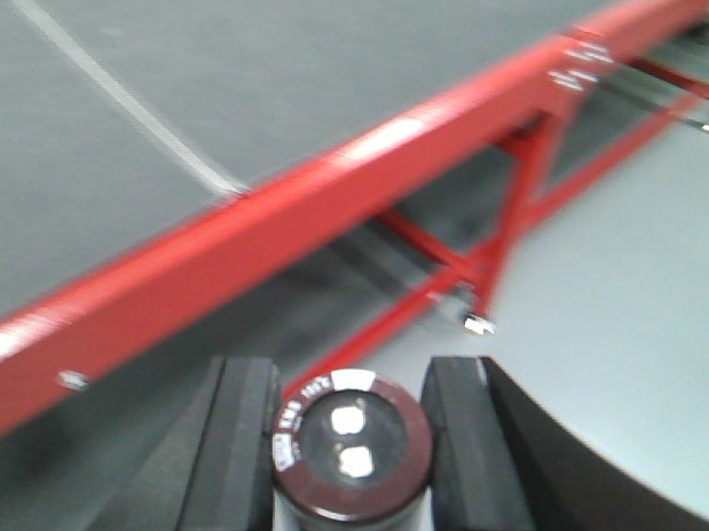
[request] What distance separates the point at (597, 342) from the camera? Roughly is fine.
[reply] 164 cm
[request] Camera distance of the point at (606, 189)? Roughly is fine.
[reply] 205 cm
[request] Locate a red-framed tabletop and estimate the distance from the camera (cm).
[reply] (270, 235), 58 cm
